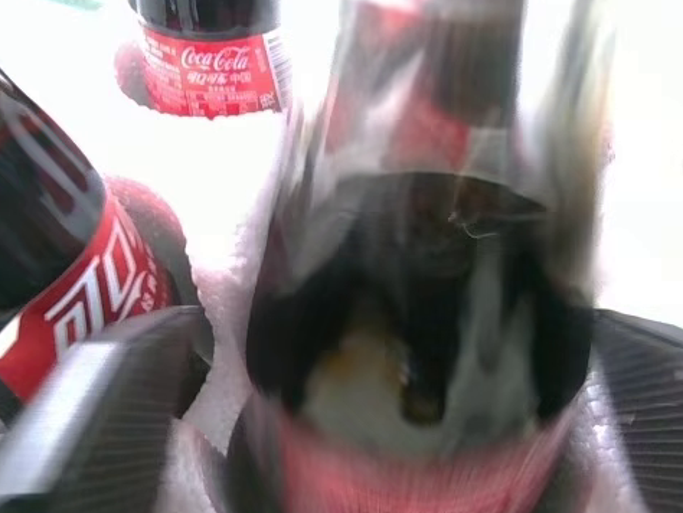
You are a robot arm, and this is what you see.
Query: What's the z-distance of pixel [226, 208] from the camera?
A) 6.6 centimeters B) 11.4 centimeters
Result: B)
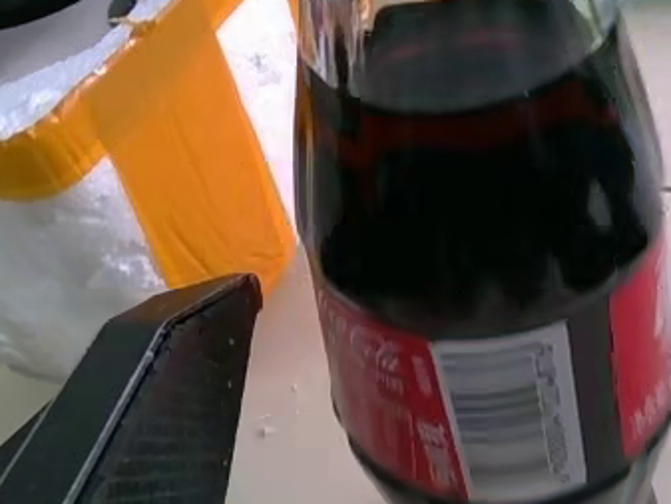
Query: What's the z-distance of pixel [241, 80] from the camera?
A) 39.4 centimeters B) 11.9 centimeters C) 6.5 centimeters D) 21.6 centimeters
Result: D)
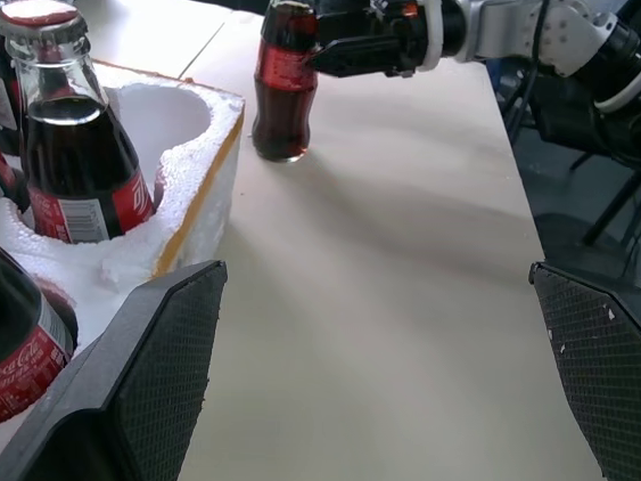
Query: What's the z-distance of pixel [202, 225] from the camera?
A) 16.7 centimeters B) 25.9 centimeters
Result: B)
